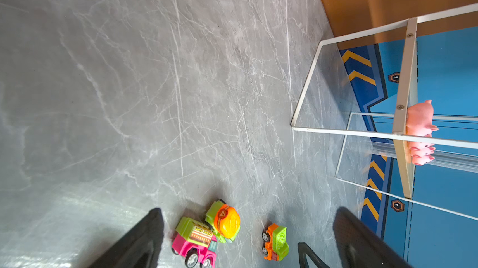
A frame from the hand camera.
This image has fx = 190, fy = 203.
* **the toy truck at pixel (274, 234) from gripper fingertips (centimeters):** 23.2
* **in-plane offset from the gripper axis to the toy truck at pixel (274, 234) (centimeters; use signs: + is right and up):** 3.9, -19.8
